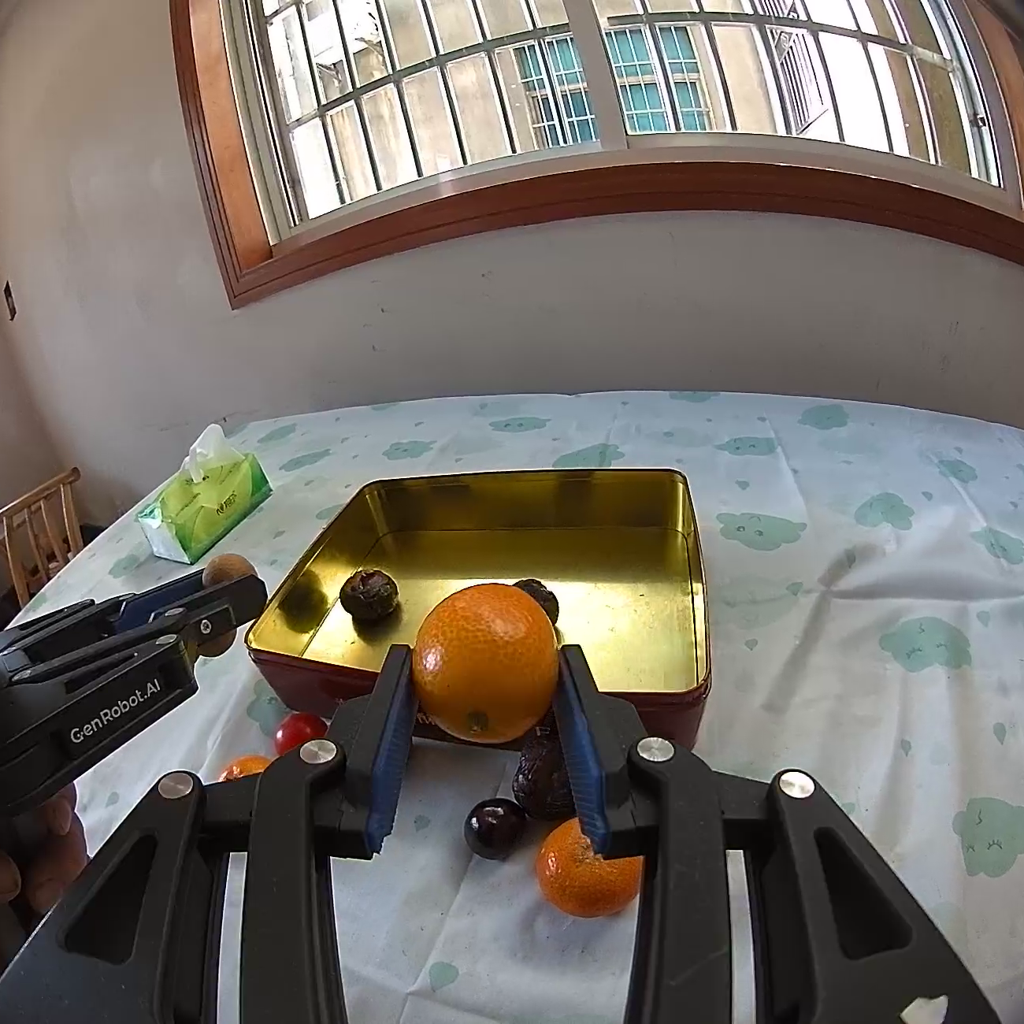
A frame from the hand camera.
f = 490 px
The orange at (484, 659) is roughly 3.4 cm across.
Edge to edge, the dark wrinkled fruit at (369, 595) spans 3.6 cm.
Of the orange at (484, 659) and the dark round fruit at (496, 822), the more remote from the camera is the dark round fruit.
